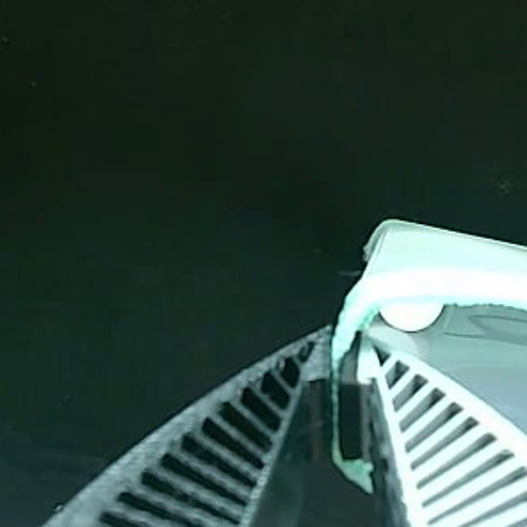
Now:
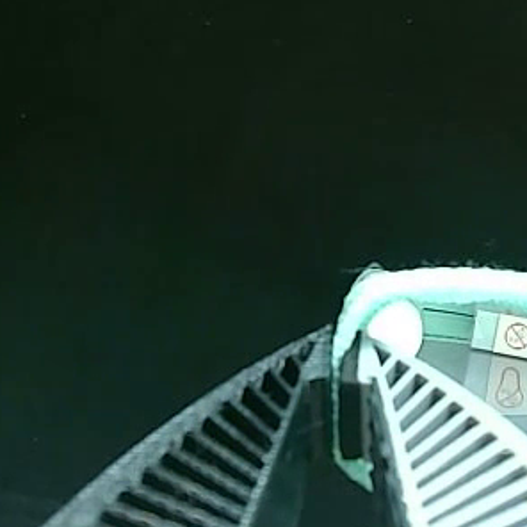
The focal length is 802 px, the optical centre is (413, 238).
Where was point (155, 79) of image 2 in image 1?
[161, 41]
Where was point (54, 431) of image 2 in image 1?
[83, 389]
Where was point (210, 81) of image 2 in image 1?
[216, 39]
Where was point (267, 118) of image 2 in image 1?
[274, 73]
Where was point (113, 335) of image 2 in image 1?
[135, 294]
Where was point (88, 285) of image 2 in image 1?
[107, 246]
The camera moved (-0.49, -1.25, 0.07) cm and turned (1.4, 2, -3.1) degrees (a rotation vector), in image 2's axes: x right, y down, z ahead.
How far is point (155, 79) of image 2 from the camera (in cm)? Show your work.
Match in image 1: (161, 41)
Lens distortion: small
Without the rotation = (161, 41) rotated by (-1.4, -2, 3.1) degrees = (142, 45)
Shift in y = 45 − 79 = -34 px
Pixels from centre = 45 − 238 = -193 px
Depth = (focal length × move down − pixels from centre × move ahead) / shift = (802 × (-1.25) − (-193) × 0.07) / (-34) = (-1002.5 − (-13.51)) / (-34) = -988.99 / (-34) = 29.1 cm
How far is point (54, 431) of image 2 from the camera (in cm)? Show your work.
Match in image 1: (83, 389)
Lens distortion: small
Without the rotation = (83, 389) rotated by (-1.4, -2, 3.1) degrees = (40, 393)
Shift in y = 393 − 431 = -38 px
Pixels from centre = 393 − 238 = 155 px
Depth = (focal length × move down − pixels from centre × move ahead) / shift = (802 × (-1.25) − 155 × 0.07) / (-38) = (-1002.5 − 10.85) / (-38) = -1013.35 / (-38) = 26.7 cm
